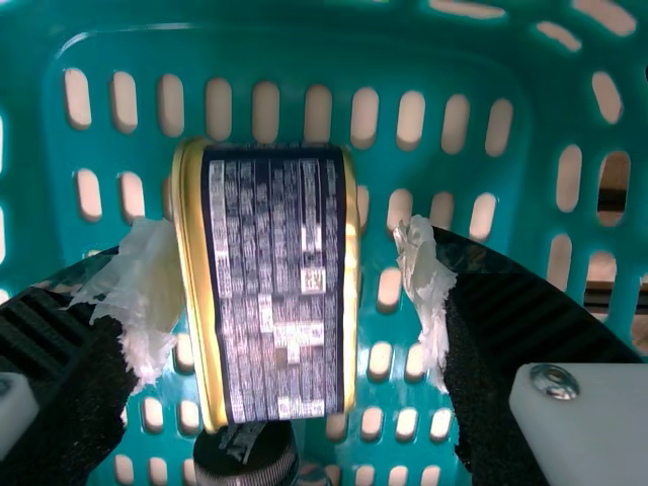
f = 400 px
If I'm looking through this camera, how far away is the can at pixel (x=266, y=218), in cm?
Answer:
10.3 centimetres
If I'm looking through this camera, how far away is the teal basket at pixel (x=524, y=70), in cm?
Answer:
14.4 centimetres
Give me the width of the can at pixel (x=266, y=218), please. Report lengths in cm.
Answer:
4.8 centimetres
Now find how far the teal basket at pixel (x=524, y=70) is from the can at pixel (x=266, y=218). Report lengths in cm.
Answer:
11.2 centimetres
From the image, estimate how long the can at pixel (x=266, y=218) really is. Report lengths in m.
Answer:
0.083 metres
